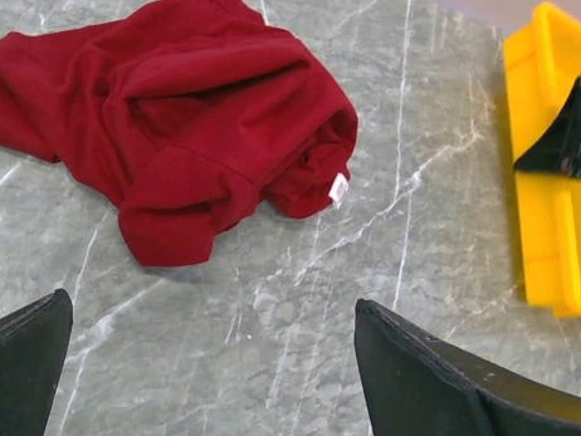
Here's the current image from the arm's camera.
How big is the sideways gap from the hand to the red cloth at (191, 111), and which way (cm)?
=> 2.6 to the left
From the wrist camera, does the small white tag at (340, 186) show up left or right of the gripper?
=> right
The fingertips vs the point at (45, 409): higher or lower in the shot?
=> higher
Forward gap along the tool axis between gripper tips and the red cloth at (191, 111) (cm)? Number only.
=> 22.7
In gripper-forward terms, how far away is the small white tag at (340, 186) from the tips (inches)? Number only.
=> 9.7
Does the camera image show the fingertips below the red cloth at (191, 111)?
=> yes
